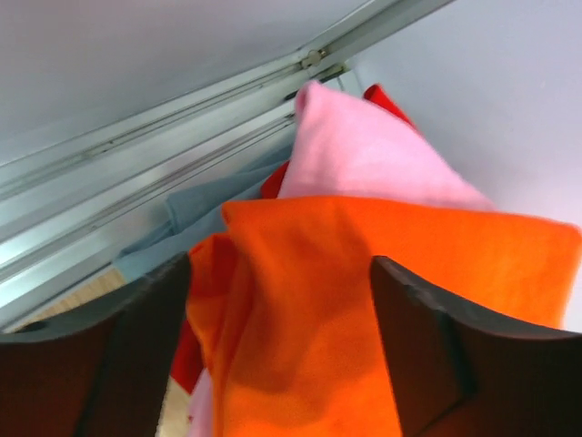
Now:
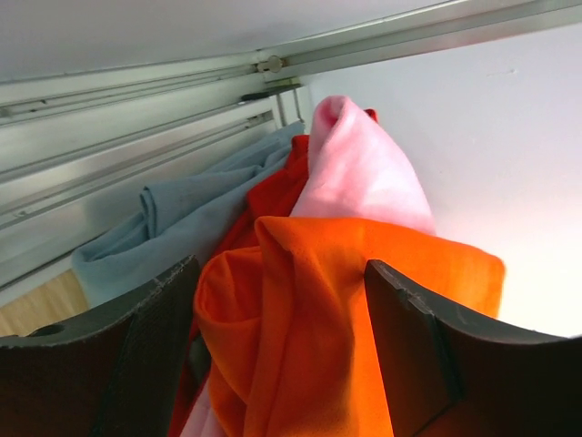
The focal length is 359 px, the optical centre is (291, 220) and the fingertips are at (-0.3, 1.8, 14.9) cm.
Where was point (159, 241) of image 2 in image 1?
[174, 238]
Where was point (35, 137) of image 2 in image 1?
[104, 169]
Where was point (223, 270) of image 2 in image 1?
[205, 253]
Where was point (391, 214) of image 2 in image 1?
[384, 187]
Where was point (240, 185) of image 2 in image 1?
[260, 181]
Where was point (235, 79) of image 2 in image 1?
[278, 82]
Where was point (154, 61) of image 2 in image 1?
[192, 89]
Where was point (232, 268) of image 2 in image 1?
[213, 250]
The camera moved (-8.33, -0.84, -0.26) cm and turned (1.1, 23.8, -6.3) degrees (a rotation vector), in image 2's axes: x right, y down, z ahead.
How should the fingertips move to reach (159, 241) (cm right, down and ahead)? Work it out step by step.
Match in image 1: (174, 238)
Lens distortion: small
Without the rotation = (174, 238) rotated by (-1.1, -23.8, 6.3) degrees = (-33, 225)
Shift in x = -33 - 159 = -192 px
Pixels from centre = -33 - 291 = -324 px
Depth = (focal length · move right - pixels from centre · move ahead) / shift = (359 · (-8.33) - (-324) · (-0.26)) / (-192) = (-2990.47 - 84.24) / (-192) = -3074.71 / (-192) = 16.0 cm
Right of the camera = (x - centre x) · depth / focal length = (159 - 291) · 16.0 / 359 = -5.9 cm
Down from the camera = (y - centre y) · depth / focal length = (241 - 220) · 16.0 / 359 = 0.9 cm
From the fingertips = (right, down, depth) - fingertips = (-5.9, 0.9, 16.0) - (-0.3, 1.8, 14.9) = (-5.6, -0.9, 1.1) cm
Would the fingertips close on that exact spot? no
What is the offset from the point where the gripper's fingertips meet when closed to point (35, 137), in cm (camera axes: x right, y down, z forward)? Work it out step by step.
Match in image 1: (104, 169)
Lens distortion: small
Without the rotation = (104, 169) rotated by (-1.1, -23.8, 6.3) degrees = (-144, 118)
Shift in x = -144 - 35 = -179 px
Pixels from centre = -144 - 291 = -435 px
Depth = (focal length · move right - pixels from centre · move ahead) / shift = (359 · (-8.33) - (-435) · (-0.26)) / (-179) = (-2990.47 - 113.1) / (-179) = -3103.57 / (-179) = 17.3 cm
Right of the camera ≈ -12.6 cm
Down from the camera ≈ -4.0 cm
From the fingertips = (right, down, depth) - fingertips = (-12.6, -4.0, 17.3) - (-0.3, 1.8, 14.9) = (-12.3, -5.8, 2.4) cm
Would the fingertips close on that exact spot? no
